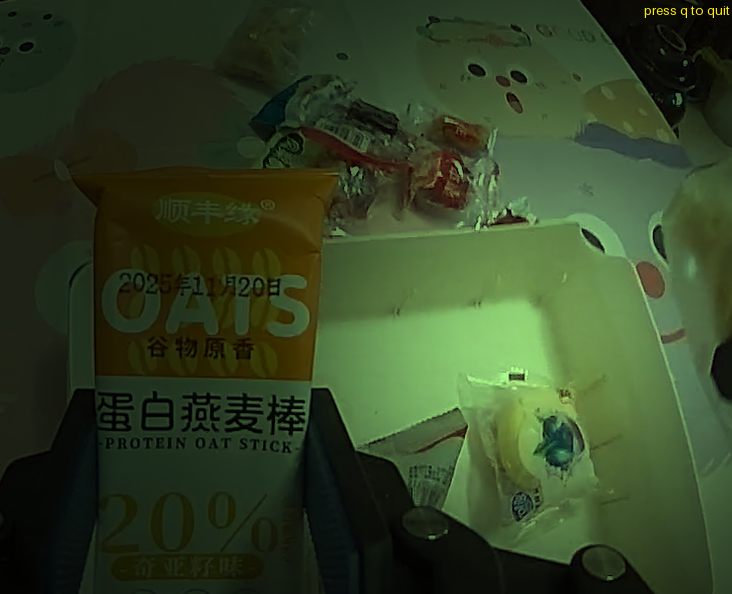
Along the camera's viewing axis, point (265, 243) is 4.2 inches out.
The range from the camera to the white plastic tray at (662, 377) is 12.5 inches.
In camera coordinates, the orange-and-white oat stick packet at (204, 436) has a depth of 4.0 inches.
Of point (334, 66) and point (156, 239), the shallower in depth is point (156, 239).
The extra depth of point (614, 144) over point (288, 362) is 16.5 inches.
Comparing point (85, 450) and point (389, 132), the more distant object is point (389, 132).
